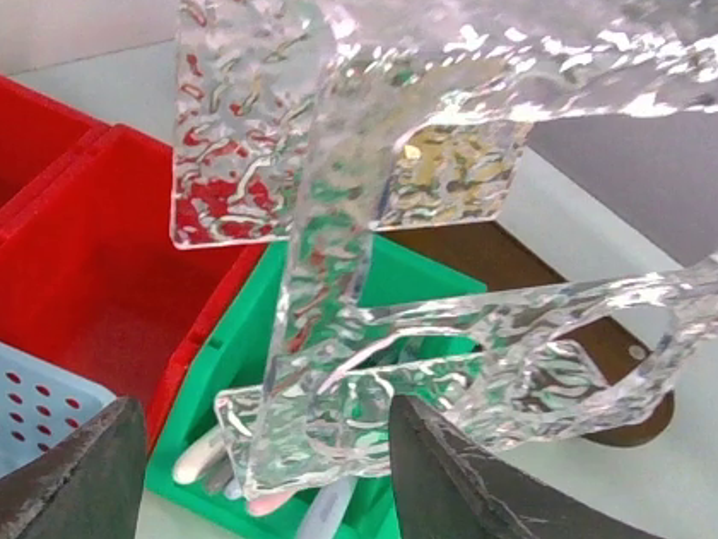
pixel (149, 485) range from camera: 33.3 cm
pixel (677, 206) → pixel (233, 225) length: 62.0 cm
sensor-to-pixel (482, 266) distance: 52.5 cm
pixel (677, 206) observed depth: 71.0 cm
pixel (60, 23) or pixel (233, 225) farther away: pixel (60, 23)
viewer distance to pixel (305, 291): 11.2 cm
